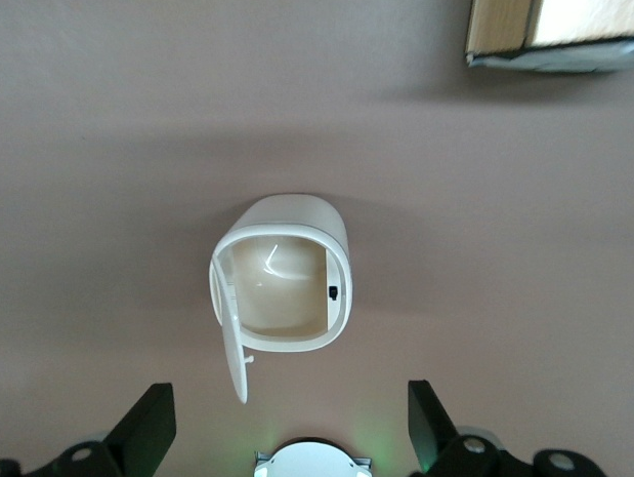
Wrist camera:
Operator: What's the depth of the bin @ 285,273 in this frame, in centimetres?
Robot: 49.0 centimeters
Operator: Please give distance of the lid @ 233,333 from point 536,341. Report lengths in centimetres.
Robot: 40.4 centimeters
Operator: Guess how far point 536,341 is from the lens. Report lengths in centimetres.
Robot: 51.4 centimeters
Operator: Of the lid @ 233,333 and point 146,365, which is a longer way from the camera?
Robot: point 146,365
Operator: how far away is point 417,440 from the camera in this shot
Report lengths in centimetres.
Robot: 12.1 centimeters
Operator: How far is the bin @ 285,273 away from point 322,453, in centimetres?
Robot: 30.4 centimeters
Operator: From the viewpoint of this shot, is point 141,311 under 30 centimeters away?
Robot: no
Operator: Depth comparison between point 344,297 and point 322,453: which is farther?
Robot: point 322,453
